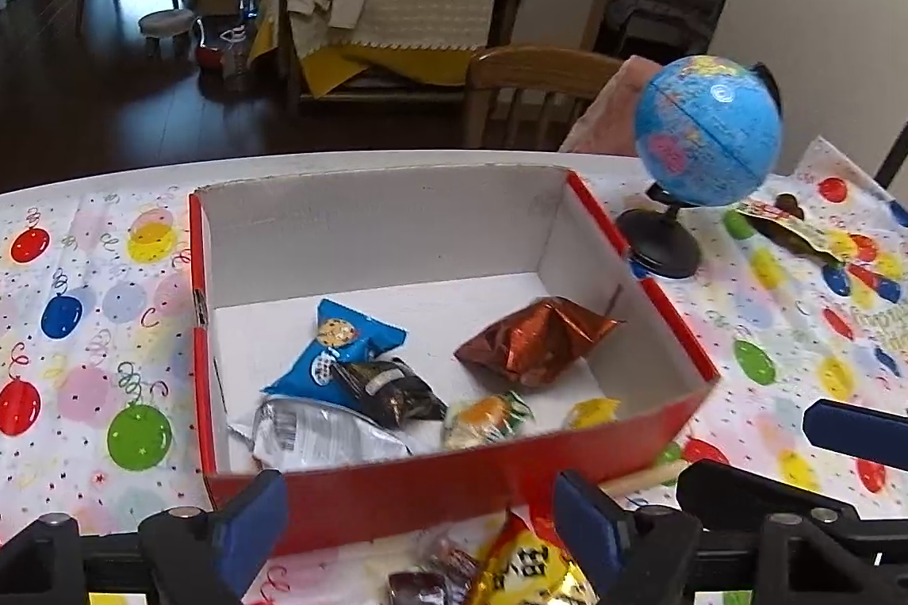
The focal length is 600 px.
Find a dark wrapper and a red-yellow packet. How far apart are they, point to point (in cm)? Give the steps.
Dark wrapper: at (530, 345), depth ≈ 38.2 cm
Red-yellow packet: at (530, 595), depth ≈ 26.3 cm
Gap across the image ≈ 12.0 cm
Depth gap = 38.2 - 26.3 = 11.9 cm
Distance = √(gap across the image² + depth gap²) = √(12.0² + 11.9²) = 16.9 cm
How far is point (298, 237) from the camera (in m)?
0.416
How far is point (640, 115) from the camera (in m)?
0.479
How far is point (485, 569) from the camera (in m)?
0.290
